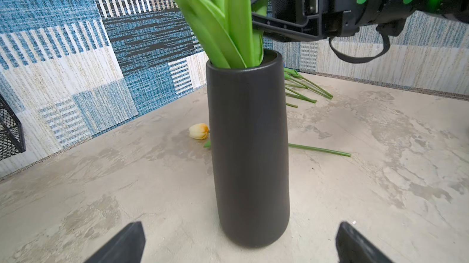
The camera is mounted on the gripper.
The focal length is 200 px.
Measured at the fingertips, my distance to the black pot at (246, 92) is 0.098 m.
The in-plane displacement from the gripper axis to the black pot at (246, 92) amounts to 0.008 m right and 0.033 m up.
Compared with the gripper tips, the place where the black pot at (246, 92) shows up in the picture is higher.
